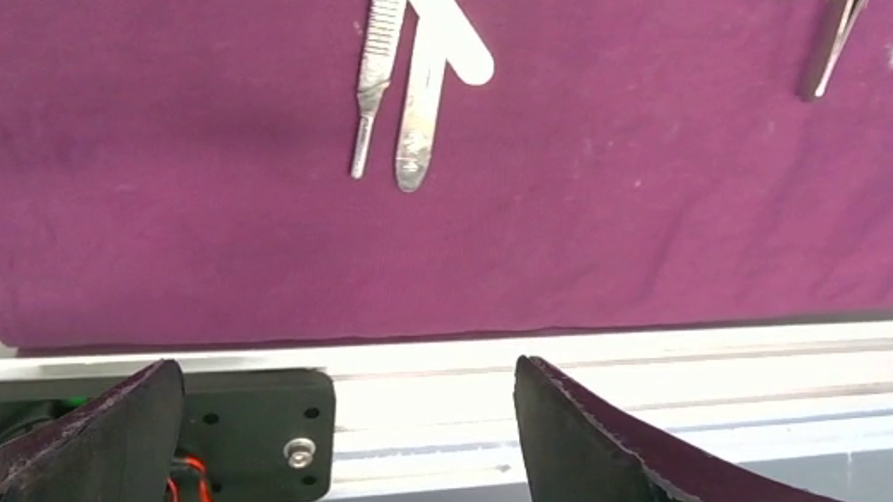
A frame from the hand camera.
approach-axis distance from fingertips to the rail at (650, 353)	3.4 inches
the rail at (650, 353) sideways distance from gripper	Right: 5.1 inches
